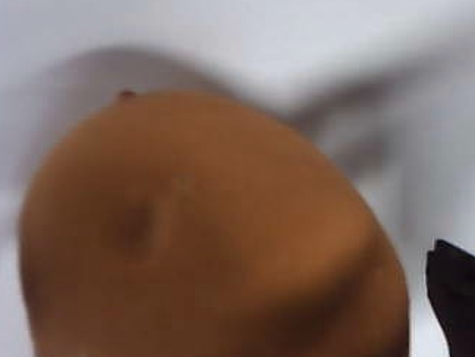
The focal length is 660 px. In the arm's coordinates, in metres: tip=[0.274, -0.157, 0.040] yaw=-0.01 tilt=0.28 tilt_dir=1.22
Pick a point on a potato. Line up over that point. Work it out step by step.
Potato: pixel (216, 288)
Going straight down, the gripper lands at: (205, 266)
Gap right in the picture: about -0.003 m
Gap up in the picture: about 0.010 m (measured in the arm's xy plane; from this camera angle, the point appears below the landing spot)
Picture right, in the arm's axes = (cos(yaw), sin(yaw)) = (cos(-0.01), sin(-0.01)) = (1.000, -0.010)
Picture up, in the arm's axes = (-sin(yaw), cos(yaw)) = (0.010, 1.000)
Move = gap right * picture right + gap up * picture up = -0.003 * (1.000, -0.010) + 0.010 * (0.010, 1.000) = (-0.003, 0.010) m
Target = tip + move = (0.274, -0.157) + (-0.003, 0.010) = (0.271, -0.147) m
Length of the move = sqrt((-0.003)^2 + 0.010^2) = 0.010 m
Already lined up (within 0.02 m)? 0.010 < 0.02, so yes
